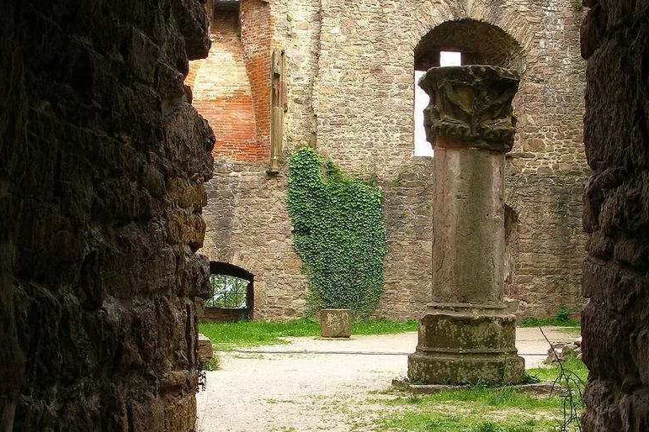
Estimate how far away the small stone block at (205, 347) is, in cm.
1132.8
